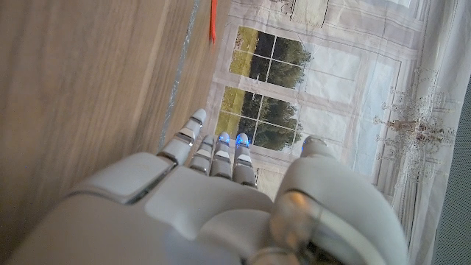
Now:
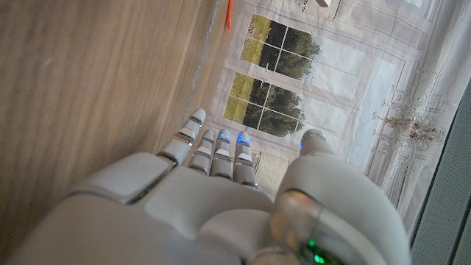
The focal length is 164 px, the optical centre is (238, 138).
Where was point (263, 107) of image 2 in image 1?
[256, 120]
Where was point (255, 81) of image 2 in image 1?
[246, 93]
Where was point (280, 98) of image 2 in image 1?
[274, 109]
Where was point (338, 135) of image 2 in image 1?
[339, 143]
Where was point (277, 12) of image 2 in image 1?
[264, 23]
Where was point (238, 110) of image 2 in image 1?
[230, 125]
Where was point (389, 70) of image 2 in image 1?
[385, 71]
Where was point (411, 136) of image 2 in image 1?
[418, 139]
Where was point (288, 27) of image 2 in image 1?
[276, 37]
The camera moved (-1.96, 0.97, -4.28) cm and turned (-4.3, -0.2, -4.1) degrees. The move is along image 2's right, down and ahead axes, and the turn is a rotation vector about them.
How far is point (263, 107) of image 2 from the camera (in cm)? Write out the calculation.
Match in image 1: (256, 120)
Lens distortion: small
Without the rotation = (256, 120) rotated by (4.3, 0.2, 4.1) degrees = (258, 109)
Disparity in x = 258 − 263 = -5 px, too small to triangulate
Depth ≈ 56.5 cm
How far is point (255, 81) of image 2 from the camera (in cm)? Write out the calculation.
Match in image 1: (246, 93)
Lens distortion: small
Without the rotation = (246, 93) rotated by (4.3, 0.2, 4.1) degrees = (250, 80)
Disparity in x = 250 − 255 = -5 px, too small to triangulate
Depth ≈ 56.0 cm
